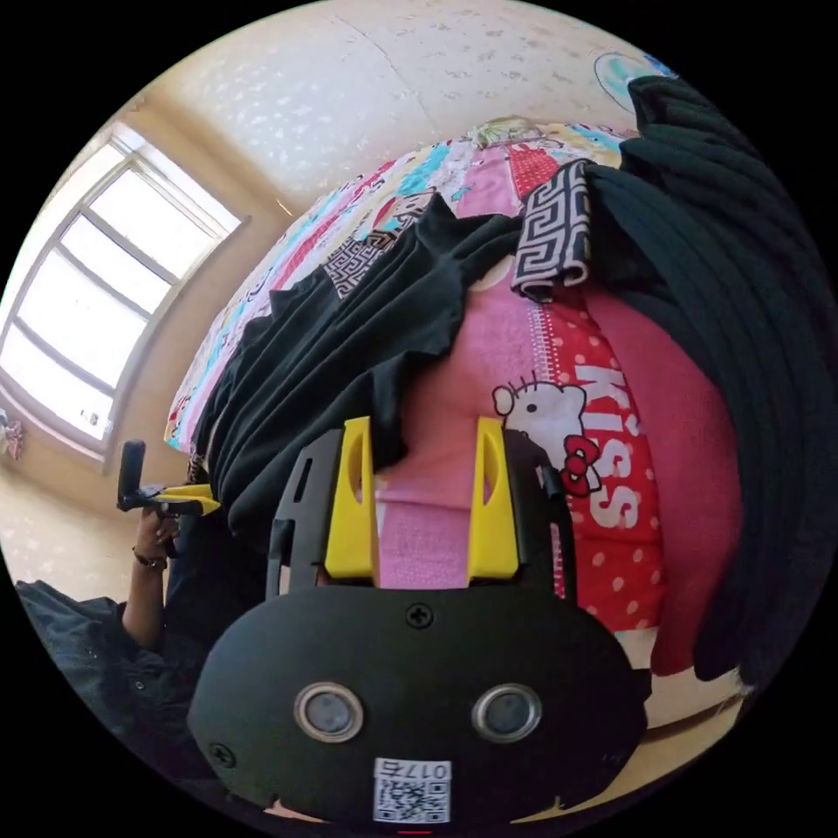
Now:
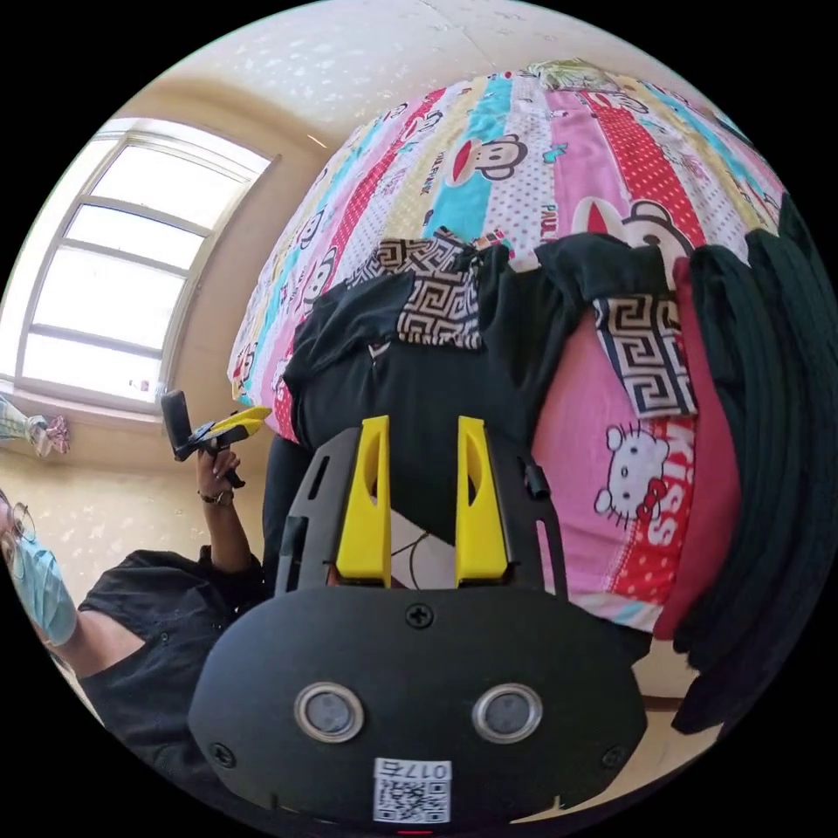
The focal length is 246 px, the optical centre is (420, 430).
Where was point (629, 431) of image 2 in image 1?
[522, 387]
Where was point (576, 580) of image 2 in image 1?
hidden
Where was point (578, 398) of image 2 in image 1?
[453, 368]
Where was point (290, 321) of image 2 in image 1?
[223, 362]
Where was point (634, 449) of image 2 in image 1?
[532, 407]
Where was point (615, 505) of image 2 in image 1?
hidden
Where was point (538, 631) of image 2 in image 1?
on the gripper
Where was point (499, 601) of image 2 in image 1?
on the gripper
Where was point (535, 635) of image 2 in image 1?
on the gripper
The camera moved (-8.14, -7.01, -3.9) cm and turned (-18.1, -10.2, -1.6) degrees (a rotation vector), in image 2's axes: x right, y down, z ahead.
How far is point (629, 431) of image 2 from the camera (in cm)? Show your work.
Same point in image 1: (522, 387)
Lens distortion: too large to triangulate
Depth by eye ≈ 16.1 cm
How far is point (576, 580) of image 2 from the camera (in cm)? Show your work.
Same point in image 1: hidden, so can't triangulate
Depth by eye ≈ 17.2 cm
